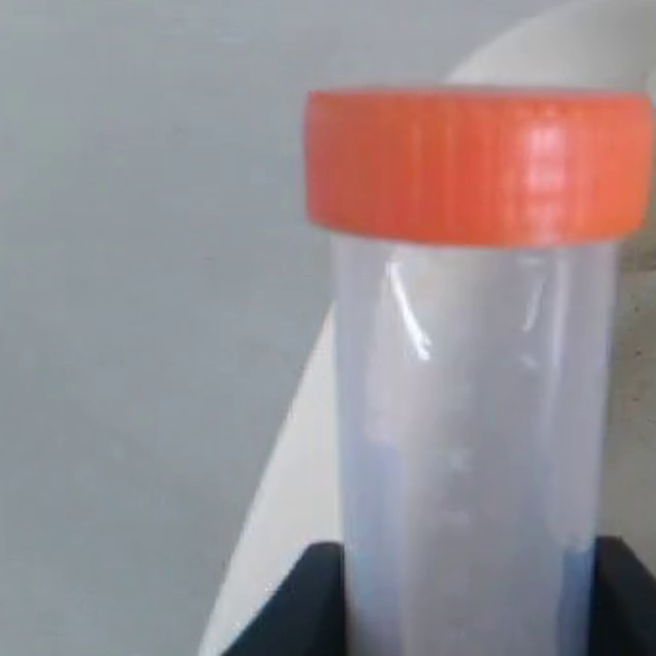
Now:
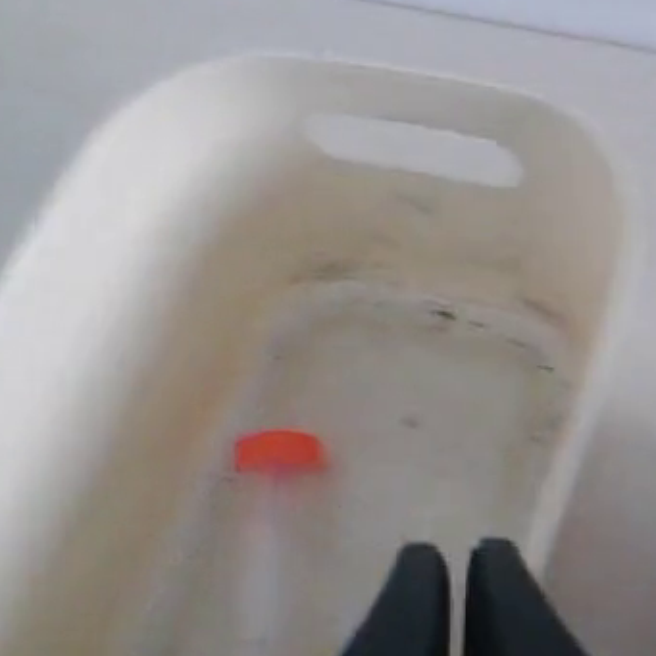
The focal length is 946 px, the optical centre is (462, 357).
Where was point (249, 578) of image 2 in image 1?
hidden
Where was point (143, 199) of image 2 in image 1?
hidden
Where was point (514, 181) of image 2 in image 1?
out of view
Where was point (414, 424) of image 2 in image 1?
out of view
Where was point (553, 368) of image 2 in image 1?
out of view
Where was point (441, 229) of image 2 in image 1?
out of view
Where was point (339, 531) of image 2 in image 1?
out of view
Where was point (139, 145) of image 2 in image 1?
hidden
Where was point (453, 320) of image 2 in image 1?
out of view
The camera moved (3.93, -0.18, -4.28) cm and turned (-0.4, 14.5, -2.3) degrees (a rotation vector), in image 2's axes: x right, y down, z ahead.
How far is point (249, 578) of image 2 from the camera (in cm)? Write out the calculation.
Match in image 1: hidden, so can't triangulate
Estimated depth ≈ 36.2 cm
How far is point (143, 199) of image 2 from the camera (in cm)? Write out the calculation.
Match in image 1: hidden, so can't triangulate
Estimated depth ≈ 30.9 cm
